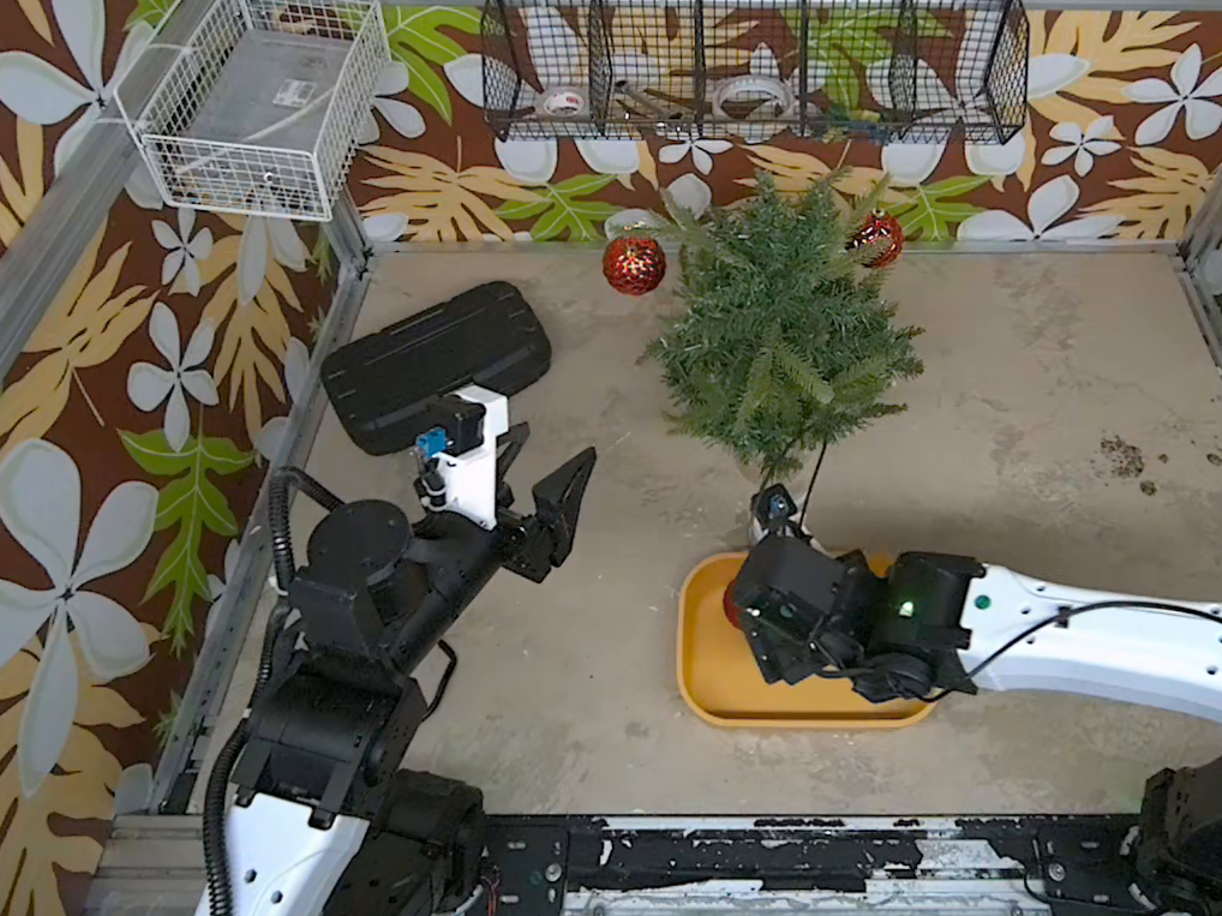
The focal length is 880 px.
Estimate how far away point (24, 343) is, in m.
0.635
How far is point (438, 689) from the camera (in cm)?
85.6
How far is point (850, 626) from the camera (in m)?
0.593
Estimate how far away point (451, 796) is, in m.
0.678
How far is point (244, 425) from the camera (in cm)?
100.7
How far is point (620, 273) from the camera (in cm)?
75.9
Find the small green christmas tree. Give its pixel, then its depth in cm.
(777, 339), 77.3 cm
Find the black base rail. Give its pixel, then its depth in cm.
(582, 863), 76.5 cm
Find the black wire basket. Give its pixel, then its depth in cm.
(599, 40), 98.1 cm
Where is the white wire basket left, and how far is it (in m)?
(250, 100), 0.872 m
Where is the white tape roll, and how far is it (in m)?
(752, 95), 1.002 m
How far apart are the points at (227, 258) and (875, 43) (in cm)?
75.6
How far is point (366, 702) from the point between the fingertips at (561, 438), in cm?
23.5
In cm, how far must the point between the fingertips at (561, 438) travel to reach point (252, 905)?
33.7
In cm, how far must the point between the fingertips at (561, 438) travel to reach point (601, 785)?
35.4
